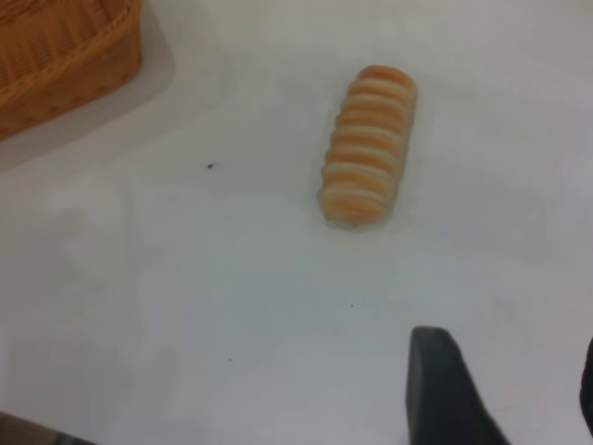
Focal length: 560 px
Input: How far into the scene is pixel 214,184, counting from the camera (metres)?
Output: About 0.501 metres from the camera.
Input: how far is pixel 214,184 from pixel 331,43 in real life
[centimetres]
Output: Somewhere around 18.2 centimetres.
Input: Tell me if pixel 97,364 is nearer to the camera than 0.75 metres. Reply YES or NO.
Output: YES
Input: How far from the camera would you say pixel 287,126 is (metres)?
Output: The depth is 0.516 metres.
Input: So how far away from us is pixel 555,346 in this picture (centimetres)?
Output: It's roughly 41.9 centimetres from the lens.
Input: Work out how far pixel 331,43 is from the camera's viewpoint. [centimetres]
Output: Maybe 54.7 centimetres.
